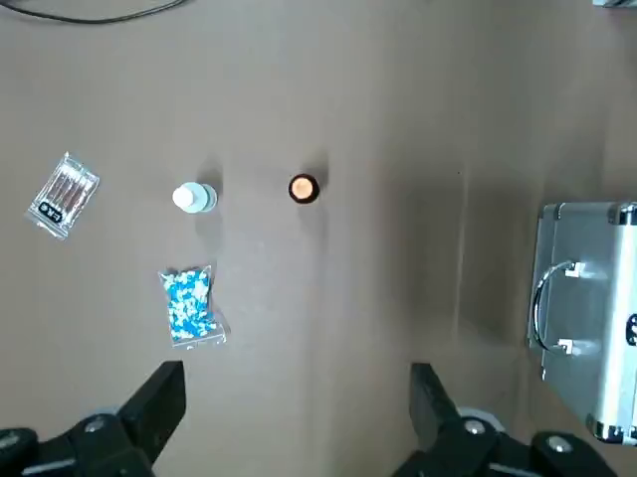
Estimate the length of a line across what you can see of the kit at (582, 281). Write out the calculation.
Actual size ≈ 26.3 cm
Edges: (582, 202), (582, 417)
Apparent size = 417 - 202 = 215 px
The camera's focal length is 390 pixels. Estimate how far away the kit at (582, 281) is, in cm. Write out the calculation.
Distance = focal length * actual size / apparent size = 390 * 26.3 / 215 = 47.7 cm
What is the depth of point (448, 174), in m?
0.635
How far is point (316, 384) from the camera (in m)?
0.675
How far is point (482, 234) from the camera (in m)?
0.645
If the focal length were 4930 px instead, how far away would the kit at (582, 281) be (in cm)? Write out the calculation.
Distance = focal length * actual size / apparent size = 4930 * 26.3 / 215 = 603.1 cm
